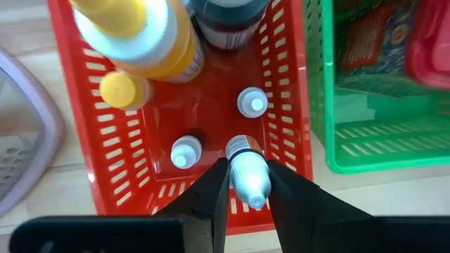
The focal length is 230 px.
Prompt: Give the sideways, vertical and forward/back distances from the fingertips to the big yellow bottle near (148, 35).
Options: left 1.3 in, then down 2.3 in, then back 1.0 in | right 1.3 in, then down 2.3 in, then back 1.0 in | right 1.3 in, then up 2.3 in, then back 1.0 in | left 1.3 in, then up 2.3 in, then back 1.0 in
Response: left 1.3 in, then up 2.3 in, then back 1.0 in

Prompt: For alignment with the red tray near (112, 140), what lateral step should the arm take?
Options: right 3.0 in | left 3.0 in
Response: left 3.0 in

Prompt: how far do I still have to push forward to be even with the red tray near (112, 140)
Response: 0.9 in.

Prompt: Between the tiny pale bottle near (247, 175) and the small yellow-capped bottle near (121, 89), which sits closer to the tool tip?
Options: the tiny pale bottle | the small yellow-capped bottle
Response: the tiny pale bottle

Prompt: Which gripper-frame move puts the fingers right at the dark jar near (228, 20)?
Options: left 0.4 in, then down 2.5 in, then forward 0.0 in | left 0.4 in, then up 2.5 in, then forward 0.0 in
Response: left 0.4 in, then up 2.5 in, then forward 0.0 in

